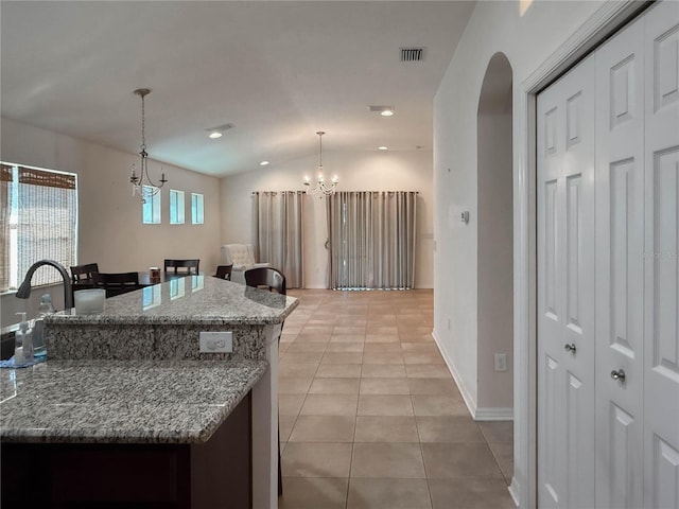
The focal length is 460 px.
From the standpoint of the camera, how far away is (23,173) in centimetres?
494

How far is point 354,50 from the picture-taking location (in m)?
4.11

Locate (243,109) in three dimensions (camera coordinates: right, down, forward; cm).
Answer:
(-126, -191, 600)

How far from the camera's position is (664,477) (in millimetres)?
1215

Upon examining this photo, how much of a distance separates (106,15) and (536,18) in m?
2.87

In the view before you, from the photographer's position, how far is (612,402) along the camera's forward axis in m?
1.46

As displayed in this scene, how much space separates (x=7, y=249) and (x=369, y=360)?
390 centimetres

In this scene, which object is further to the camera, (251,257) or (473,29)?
(251,257)

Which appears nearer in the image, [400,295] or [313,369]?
[313,369]

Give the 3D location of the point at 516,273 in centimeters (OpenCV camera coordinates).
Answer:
(87, 9, 223)

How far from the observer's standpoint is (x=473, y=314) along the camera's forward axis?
3266mm

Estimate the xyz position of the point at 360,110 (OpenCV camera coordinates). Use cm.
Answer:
(29, -200, 634)

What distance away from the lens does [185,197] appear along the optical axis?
914 cm

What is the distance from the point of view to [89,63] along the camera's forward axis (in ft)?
12.8

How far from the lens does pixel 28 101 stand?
441 cm

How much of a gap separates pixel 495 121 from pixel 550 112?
1.20 metres

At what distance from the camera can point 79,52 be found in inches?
145

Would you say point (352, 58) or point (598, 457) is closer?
point (598, 457)

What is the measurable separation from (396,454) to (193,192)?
800 cm

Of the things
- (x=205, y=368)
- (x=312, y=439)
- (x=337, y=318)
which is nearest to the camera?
(x=205, y=368)

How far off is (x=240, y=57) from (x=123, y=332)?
3.44m

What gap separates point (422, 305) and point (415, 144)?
10.9 feet

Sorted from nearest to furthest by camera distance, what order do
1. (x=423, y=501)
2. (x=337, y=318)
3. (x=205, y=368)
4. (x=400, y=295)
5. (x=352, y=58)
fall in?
(x=205, y=368)
(x=423, y=501)
(x=352, y=58)
(x=337, y=318)
(x=400, y=295)
